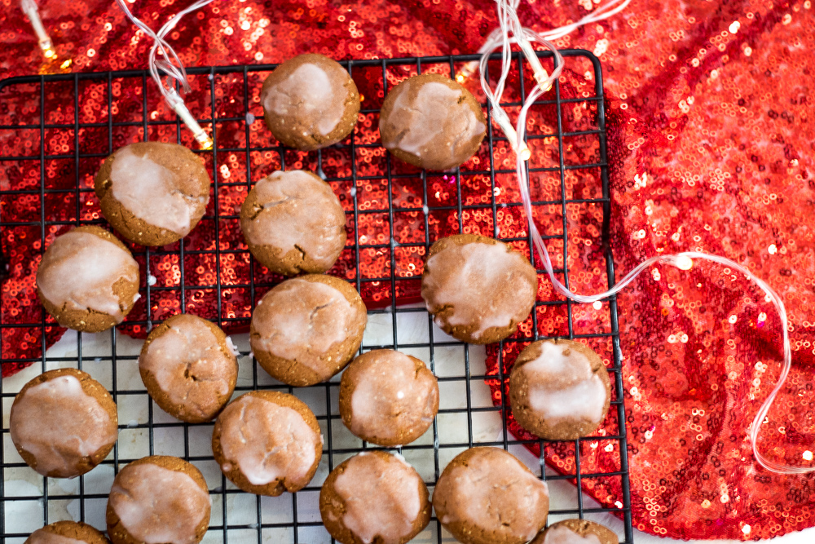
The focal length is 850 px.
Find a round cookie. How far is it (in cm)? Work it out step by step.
Location: (477, 288)
Opposite edges: (426, 260), (528, 315)
Apparent size = √((528 - 426)² + (315 - 260)²) = 116 px
True size ≈ 4.9 cm
Distance = focal length × true size / apparent size = 850 × 4.9 / 116 = 35.9 cm
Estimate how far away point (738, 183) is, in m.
0.41
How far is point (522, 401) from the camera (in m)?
0.36
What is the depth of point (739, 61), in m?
0.41
